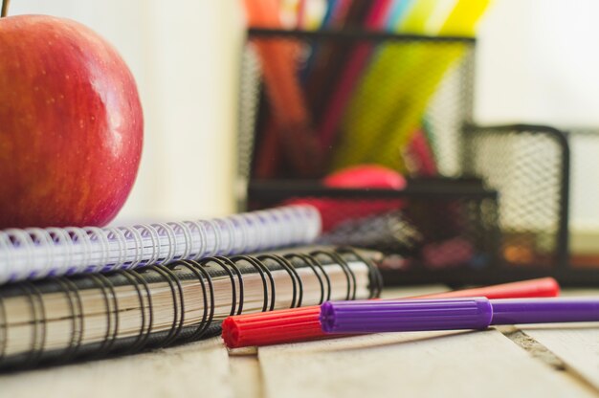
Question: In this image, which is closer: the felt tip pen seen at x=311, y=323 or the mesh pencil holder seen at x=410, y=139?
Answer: felt tip pen

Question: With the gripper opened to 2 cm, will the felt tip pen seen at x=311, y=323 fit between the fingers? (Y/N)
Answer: Y.

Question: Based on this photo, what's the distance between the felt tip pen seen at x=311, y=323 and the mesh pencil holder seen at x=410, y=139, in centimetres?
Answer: 25.0

